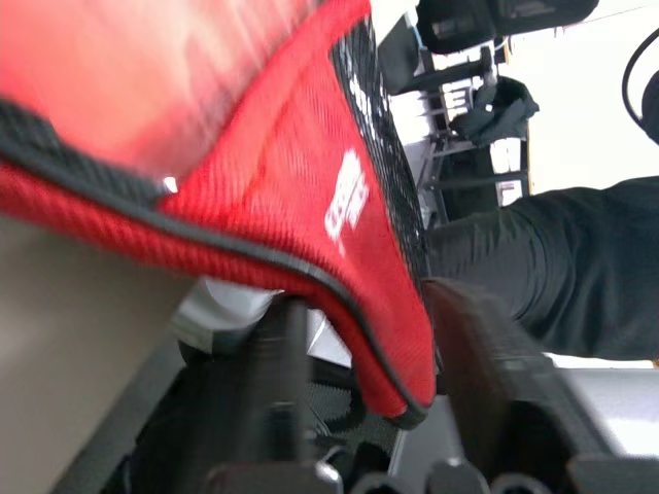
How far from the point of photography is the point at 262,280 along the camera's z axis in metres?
0.085

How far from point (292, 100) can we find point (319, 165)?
0.017 metres

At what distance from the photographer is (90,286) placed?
0.081 m

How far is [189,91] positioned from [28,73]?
0.028 meters

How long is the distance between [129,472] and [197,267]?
39mm

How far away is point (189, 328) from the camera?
10.0cm

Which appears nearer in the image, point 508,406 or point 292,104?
point 508,406

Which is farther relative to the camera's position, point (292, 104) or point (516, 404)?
point (292, 104)

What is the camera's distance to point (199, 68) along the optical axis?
0.086m

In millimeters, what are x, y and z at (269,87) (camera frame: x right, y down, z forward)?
(-14, -38, 94)

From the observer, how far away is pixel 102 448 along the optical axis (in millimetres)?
103

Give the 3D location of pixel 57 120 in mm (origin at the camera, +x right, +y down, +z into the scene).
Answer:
(-45, -22, 66)

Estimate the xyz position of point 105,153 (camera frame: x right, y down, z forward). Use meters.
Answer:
(-0.040, -0.017, 0.071)

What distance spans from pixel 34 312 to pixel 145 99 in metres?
0.045

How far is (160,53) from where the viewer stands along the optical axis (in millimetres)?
81

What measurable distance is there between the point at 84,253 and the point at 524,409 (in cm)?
8.4

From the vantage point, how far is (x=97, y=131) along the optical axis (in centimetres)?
7.1

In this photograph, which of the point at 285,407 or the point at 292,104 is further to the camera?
the point at 292,104

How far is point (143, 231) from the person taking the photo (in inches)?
2.67

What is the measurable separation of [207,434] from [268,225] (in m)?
0.038

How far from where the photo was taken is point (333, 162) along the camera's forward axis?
111mm
